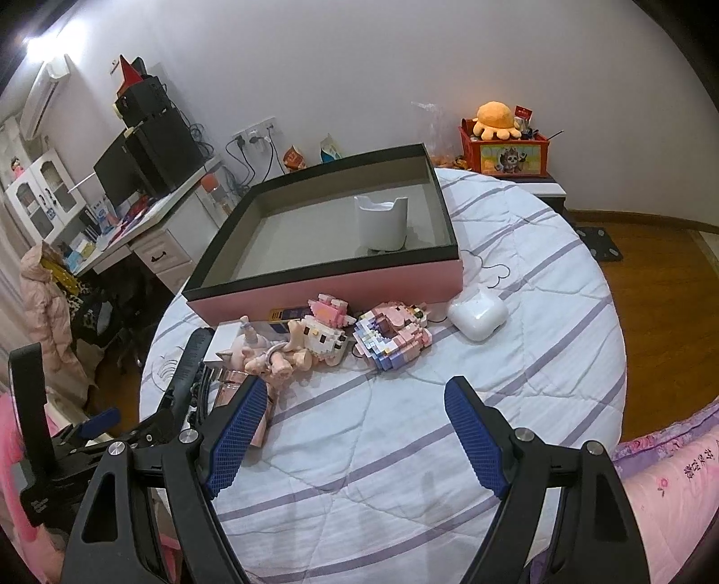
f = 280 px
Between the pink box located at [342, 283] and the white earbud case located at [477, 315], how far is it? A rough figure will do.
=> about 111 millimeters
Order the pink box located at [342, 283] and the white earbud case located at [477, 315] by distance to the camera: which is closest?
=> the white earbud case
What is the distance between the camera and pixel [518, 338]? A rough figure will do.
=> about 186 millimeters
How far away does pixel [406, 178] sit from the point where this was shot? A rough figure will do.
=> about 365 millimeters
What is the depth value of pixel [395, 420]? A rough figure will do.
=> about 179 millimeters
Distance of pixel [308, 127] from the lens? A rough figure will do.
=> about 1025 millimeters
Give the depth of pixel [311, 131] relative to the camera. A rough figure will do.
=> about 1040 millimeters
